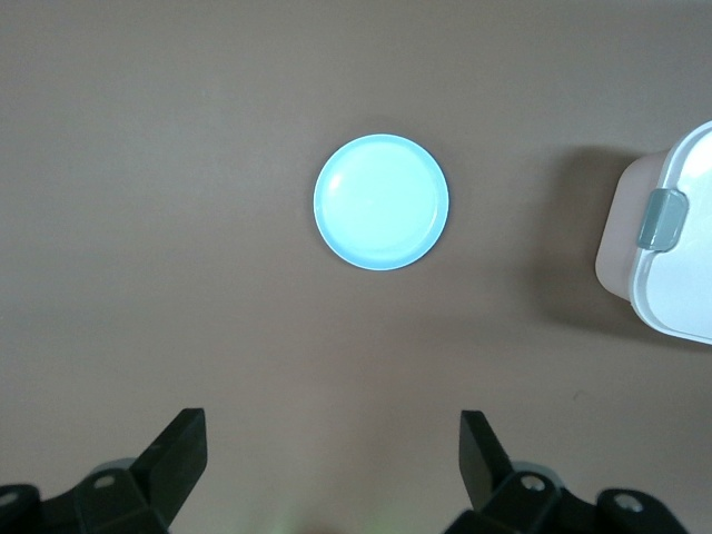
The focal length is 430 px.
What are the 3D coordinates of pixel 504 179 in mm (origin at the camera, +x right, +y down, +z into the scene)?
(204, -130, 605)

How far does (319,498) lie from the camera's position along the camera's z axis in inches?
27.12

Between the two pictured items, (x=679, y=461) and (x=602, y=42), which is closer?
(x=602, y=42)

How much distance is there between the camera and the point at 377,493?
68.5 cm

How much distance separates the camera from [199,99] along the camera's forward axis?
0.600 m

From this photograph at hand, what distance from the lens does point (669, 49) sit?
0.571 m

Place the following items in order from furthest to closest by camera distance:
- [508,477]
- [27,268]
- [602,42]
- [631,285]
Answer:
[27,268], [602,42], [631,285], [508,477]

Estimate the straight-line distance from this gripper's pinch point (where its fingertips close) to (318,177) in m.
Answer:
0.469

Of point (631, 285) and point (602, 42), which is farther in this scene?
point (602, 42)

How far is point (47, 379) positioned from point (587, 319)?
2.735 feet

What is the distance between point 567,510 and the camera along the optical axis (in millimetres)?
101

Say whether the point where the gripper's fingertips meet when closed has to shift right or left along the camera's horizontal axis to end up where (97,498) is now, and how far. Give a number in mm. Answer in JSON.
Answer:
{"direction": "left", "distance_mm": 50}

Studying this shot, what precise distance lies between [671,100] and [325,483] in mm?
751

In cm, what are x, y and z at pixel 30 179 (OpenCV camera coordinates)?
(-48.0, -13.5, 62.3)

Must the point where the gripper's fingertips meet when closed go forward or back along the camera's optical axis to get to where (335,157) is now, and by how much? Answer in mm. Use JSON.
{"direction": "forward", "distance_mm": 424}

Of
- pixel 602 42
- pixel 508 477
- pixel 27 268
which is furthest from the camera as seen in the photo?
pixel 27 268

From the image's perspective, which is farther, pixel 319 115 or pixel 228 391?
pixel 228 391

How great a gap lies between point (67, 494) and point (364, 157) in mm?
540

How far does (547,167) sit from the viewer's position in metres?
0.600

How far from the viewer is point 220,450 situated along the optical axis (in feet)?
2.232

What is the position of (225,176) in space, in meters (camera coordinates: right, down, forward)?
(-0.192, -0.137, 0.615)

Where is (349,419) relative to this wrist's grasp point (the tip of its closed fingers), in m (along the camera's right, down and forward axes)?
(-0.005, 0.167, 0.502)

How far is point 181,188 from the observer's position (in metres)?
0.619

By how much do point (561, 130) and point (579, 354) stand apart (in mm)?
326

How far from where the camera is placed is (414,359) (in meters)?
0.649

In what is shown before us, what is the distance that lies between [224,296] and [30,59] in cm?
42.3

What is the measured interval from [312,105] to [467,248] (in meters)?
0.298
